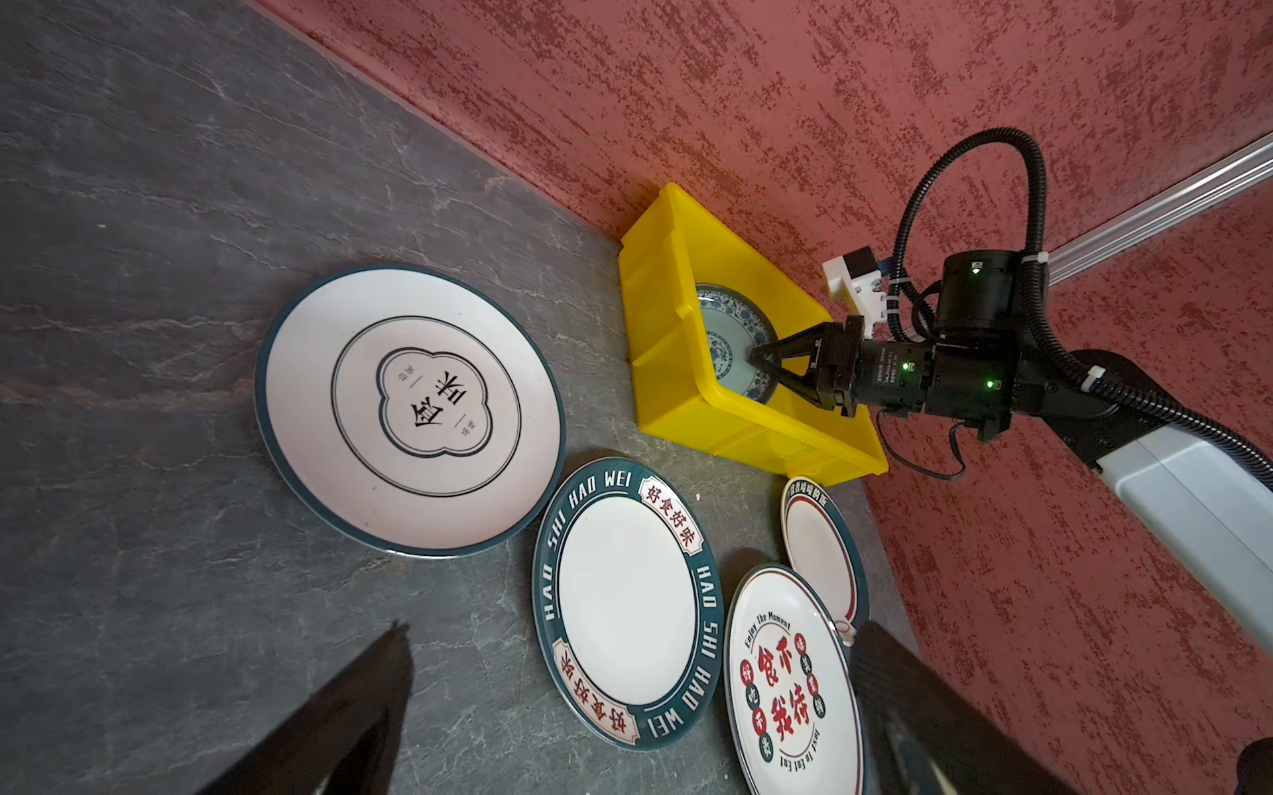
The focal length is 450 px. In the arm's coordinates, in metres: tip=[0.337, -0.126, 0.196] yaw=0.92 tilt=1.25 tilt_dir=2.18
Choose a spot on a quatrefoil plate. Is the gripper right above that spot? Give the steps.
Quatrefoil plate: at (414, 407)
Spot straight below the gripper: (361, 708)
Gap right in the image: about -0.020 m (measured parallel to the ground, though from here the point appears right of the landing spot)
Gap up in the image: about 0.147 m
Image right, in the arm's axes = (cos(yaw), sin(yaw)) = (cos(0.92), sin(0.92)) = (0.606, 0.796)
Image up, in the arm's axes = (-sin(yaw), cos(yaw)) = (-0.796, 0.606)
Move = gap right * image right + gap up * image up = -0.020 * (0.606, 0.796) + 0.147 * (-0.796, 0.606) = (-0.129, 0.073) m
New position = tip + move = (0.337, -0.126) + (-0.129, 0.073) = (0.208, -0.053) m
Distance to move = sqrt((-0.129)^2 + 0.073^2) = 0.148 m
Lined up (within 0.02 m)? 0.148 >= 0.02, so no
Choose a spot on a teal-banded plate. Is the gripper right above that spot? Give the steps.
Teal-banded plate: at (627, 597)
Spot straight below the gripper: (361, 708)
Gap right in the image: about 0.157 m
Gap up in the image: about 0.071 m
Image right, in the arm's axes = (cos(yaw), sin(yaw)) = (cos(0.92), sin(0.92)) = (0.606, 0.796)
Image up, in the arm's axes = (-sin(yaw), cos(yaw)) = (-0.796, 0.606)
Move = gap right * image right + gap up * image up = 0.157 * (0.606, 0.796) + 0.071 * (-0.796, 0.606) = (0.039, 0.168) m
New position = tip + move = (0.337, -0.126) + (0.039, 0.168) = (0.376, 0.042) m
Distance to move = sqrt(0.039^2 + 0.168^2) = 0.172 m
Lined up (within 0.02 m)? 0.172 >= 0.02, so no
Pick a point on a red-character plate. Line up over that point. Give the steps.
Red-character plate: at (784, 680)
Spot straight below the gripper: (361, 708)
Gap right in the image: about 0.346 m
Gap up in the image: about 0.035 m
Image right, in the arm's axes = (cos(yaw), sin(yaw)) = (cos(0.92), sin(0.92)) = (0.606, 0.796)
Image up, in the arm's axes = (-sin(yaw), cos(yaw)) = (-0.796, 0.606)
Move = gap right * image right + gap up * image up = 0.346 * (0.606, 0.796) + 0.035 * (-0.796, 0.606) = (0.182, 0.297) m
New position = tip + move = (0.337, -0.126) + (0.182, 0.297) = (0.519, 0.171) m
Distance to move = sqrt(0.182^2 + 0.297^2) = 0.348 m
Lined up to begin with (within 0.02 m)? 0.348 >= 0.02, so no
